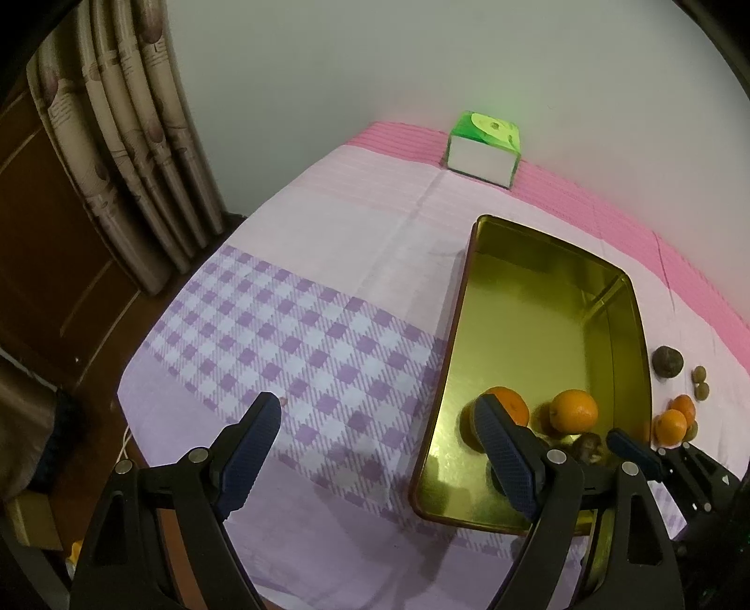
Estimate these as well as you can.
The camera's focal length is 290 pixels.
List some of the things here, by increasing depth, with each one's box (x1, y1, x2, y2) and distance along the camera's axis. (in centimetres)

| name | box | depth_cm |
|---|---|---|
| small green fruit | [570, 432, 603, 465] | 13.4 |
| orange fruit | [549, 389, 598, 434] | 15.9 |
| orange fruit | [484, 387, 530, 427] | 16.0 |
| gold metal tray | [409, 215, 652, 533] | 23.1 |
| green tissue box | [447, 111, 521, 188] | 30.8 |

